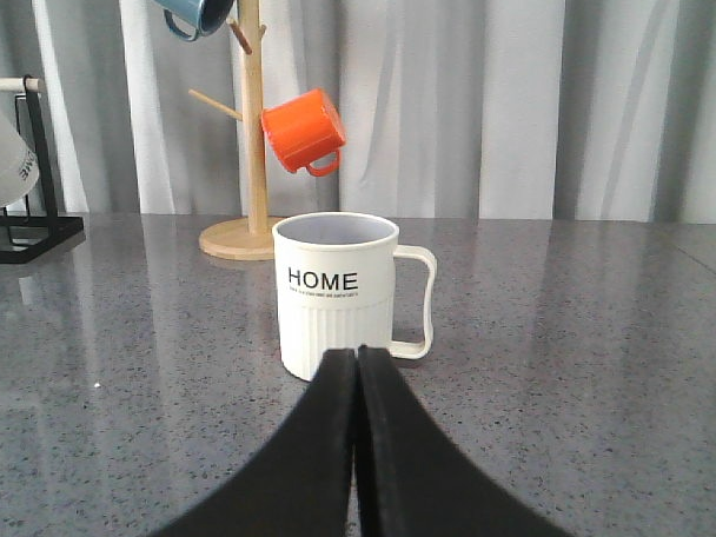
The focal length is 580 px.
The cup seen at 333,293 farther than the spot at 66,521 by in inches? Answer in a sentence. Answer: Depth-wise, the cup seen at 333,293 exceeds the spot at 66,521 by 3.1 in.
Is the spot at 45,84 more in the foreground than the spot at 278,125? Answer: no
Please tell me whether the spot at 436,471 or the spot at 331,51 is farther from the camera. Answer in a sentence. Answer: As for the spot at 436,471 and the spot at 331,51, the farther away is the spot at 331,51.
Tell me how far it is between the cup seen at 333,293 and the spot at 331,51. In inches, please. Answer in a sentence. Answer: Measured in 3D, the distance from the cup seen at 333,293 to the spot at 331,51 is 18.4 in.
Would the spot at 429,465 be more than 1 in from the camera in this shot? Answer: yes
